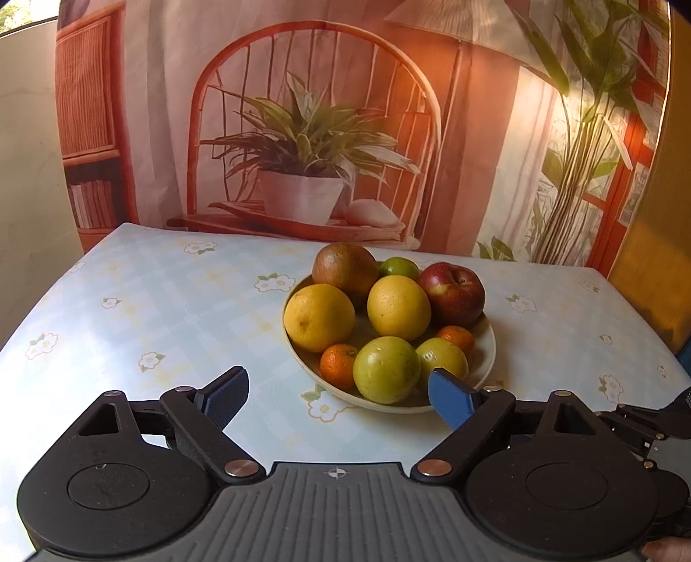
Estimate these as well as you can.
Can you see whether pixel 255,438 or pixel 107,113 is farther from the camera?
pixel 107,113

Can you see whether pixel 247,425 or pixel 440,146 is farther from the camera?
pixel 440,146

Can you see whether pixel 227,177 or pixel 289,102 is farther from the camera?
pixel 227,177

